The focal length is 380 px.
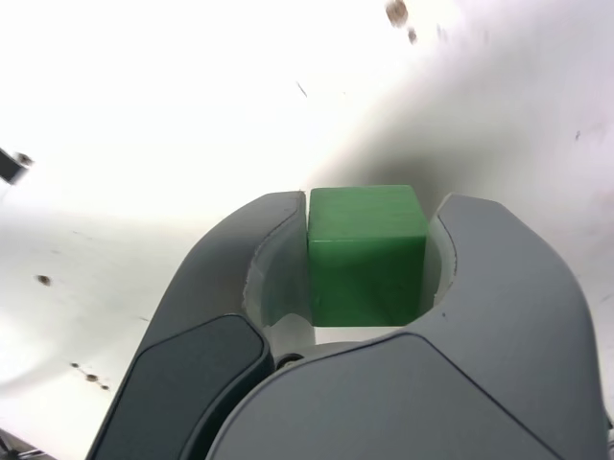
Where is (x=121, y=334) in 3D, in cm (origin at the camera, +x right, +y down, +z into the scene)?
(-16.1, 9.2, 32.7)

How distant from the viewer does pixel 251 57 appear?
0.211 m

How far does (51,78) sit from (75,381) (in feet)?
0.945

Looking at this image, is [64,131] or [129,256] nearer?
[64,131]

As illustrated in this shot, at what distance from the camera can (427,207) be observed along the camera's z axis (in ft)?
0.826

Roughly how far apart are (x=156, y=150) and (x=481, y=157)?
8.12 inches

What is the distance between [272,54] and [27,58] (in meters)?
0.145

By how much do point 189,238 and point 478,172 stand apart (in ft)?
0.664

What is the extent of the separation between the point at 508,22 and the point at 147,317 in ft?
1.067

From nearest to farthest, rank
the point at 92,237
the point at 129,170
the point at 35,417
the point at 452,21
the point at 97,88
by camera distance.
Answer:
the point at 452,21 → the point at 97,88 → the point at 129,170 → the point at 92,237 → the point at 35,417

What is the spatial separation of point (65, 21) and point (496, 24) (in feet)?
0.772

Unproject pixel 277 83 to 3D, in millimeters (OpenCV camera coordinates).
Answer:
(-15, -86, 218)

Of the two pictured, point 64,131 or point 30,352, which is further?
point 30,352

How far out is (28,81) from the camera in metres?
0.224

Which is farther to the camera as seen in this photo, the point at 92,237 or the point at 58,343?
the point at 58,343

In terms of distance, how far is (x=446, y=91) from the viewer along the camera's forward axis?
215mm

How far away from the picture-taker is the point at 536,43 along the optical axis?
0.200m

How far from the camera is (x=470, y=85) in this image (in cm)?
21.3

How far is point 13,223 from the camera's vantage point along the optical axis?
274 mm

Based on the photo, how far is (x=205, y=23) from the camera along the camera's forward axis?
0.204 meters

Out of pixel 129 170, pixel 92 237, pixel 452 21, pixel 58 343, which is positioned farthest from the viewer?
pixel 58 343

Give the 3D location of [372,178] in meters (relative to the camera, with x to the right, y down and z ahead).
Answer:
(0.045, -0.034, 0.244)

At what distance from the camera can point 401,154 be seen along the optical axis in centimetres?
23.5
